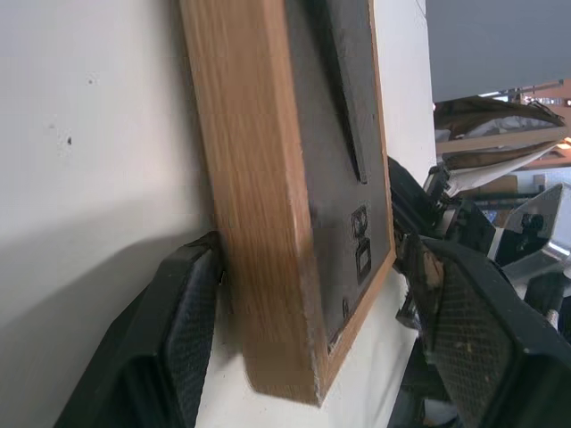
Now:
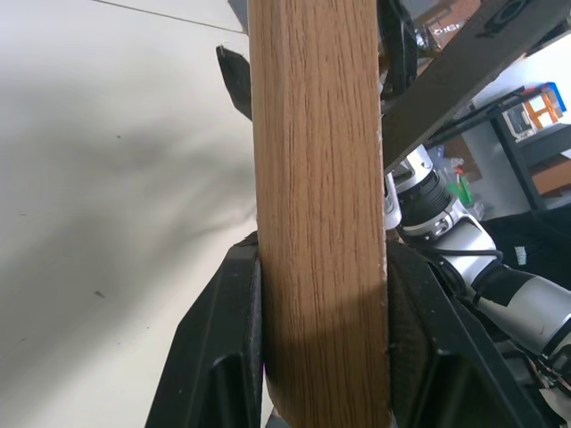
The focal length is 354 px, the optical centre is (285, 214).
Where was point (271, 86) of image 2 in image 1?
moved
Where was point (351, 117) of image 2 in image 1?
moved
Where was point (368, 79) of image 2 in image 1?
moved
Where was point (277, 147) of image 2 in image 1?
moved
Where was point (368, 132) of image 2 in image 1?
moved
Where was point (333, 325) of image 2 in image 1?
moved
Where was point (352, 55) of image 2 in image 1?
moved
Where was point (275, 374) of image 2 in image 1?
on the gripper
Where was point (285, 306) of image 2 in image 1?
moved
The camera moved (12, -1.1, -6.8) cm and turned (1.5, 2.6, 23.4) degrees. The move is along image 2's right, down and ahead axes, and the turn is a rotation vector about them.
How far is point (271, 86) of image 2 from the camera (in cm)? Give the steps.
In image 1: it moved, so can't triangulate
Depth by eye ≈ 8.7 cm
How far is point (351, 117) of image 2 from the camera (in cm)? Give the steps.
In image 1: it moved, so can't triangulate
Depth by eye ≈ 8.2 cm
